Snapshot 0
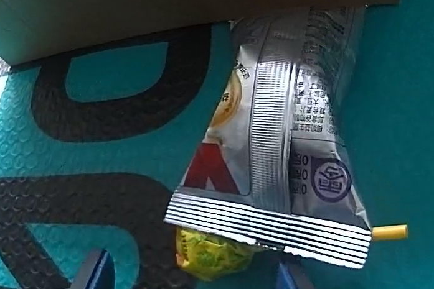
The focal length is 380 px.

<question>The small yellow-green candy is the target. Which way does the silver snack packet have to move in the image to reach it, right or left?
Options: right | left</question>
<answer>left</answer>
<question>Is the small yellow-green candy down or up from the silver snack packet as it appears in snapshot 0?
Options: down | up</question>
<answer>down</answer>
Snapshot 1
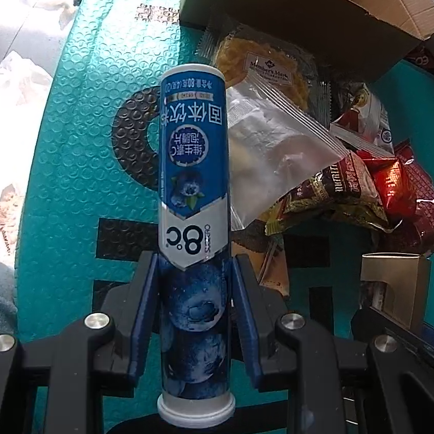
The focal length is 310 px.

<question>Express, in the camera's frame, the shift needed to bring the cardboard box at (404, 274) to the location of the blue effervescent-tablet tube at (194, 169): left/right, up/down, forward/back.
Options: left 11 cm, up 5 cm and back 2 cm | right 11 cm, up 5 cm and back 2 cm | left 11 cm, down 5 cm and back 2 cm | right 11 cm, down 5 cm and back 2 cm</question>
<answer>left 11 cm, up 5 cm and back 2 cm</answer>
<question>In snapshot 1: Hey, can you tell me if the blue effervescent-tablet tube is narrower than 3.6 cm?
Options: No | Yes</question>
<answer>Yes</answer>
